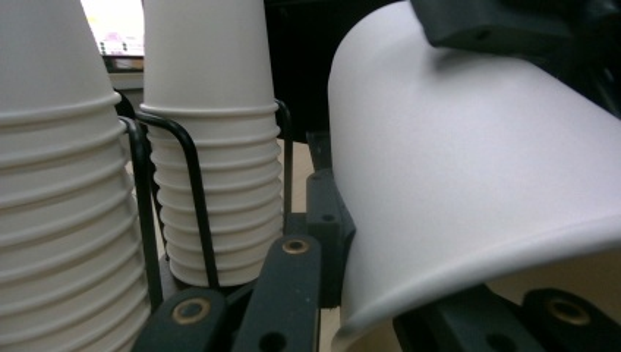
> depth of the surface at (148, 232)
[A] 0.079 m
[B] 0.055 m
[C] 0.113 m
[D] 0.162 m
[D]
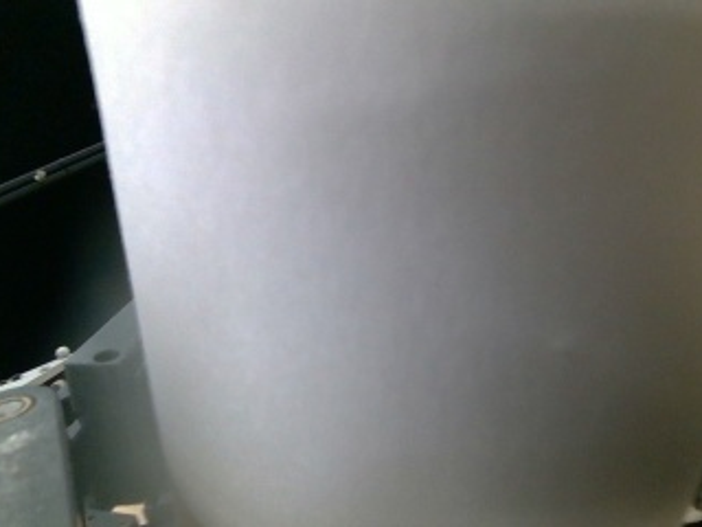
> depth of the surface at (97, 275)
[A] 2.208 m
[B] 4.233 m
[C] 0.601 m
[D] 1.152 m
[D]
